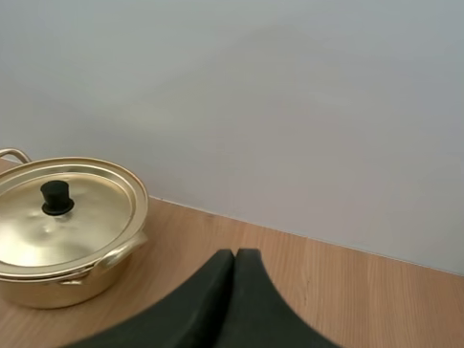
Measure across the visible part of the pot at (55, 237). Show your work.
Physical span ≈ 16.2 cm
Edges: (48, 307), (65, 157)
Span in pixels = √((65 - 48)² + (307 - 157)²) = 151 px
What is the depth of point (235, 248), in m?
0.457
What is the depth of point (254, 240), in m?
0.473
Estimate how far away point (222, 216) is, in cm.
49.9
